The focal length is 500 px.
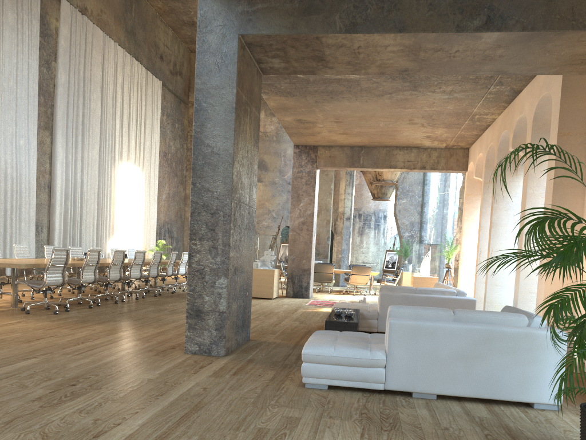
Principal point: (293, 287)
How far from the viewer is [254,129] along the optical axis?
5930 millimetres

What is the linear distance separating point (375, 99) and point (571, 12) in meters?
4.37

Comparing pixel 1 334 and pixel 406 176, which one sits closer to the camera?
pixel 1 334

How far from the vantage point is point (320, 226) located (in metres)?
19.6

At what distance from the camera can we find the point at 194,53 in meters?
26.9

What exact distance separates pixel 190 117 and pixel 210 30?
23.4m

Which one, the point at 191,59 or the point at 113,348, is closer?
the point at 113,348

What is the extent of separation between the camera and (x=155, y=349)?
5419mm

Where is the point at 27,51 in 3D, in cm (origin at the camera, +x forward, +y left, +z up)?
(1413, 747, 663)

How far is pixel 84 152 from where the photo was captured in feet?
56.4

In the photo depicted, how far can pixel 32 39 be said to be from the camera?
14.3 metres

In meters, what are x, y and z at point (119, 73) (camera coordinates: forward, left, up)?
(19.31, 6.65, 8.23)

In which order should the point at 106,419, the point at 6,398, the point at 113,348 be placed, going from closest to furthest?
the point at 106,419 < the point at 6,398 < the point at 113,348

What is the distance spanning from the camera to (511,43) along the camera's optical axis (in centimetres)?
491

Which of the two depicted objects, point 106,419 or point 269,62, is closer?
point 106,419

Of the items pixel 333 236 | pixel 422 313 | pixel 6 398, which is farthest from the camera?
pixel 333 236

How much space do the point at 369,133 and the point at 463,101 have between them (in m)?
2.80

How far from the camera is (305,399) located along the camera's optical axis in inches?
151

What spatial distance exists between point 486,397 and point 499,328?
1.81 feet

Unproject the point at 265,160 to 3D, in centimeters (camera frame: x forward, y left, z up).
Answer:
(2635, 142, 667)

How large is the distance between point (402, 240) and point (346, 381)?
15250 mm

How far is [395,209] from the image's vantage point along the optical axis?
1898 centimetres

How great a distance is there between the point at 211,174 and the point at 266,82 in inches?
146
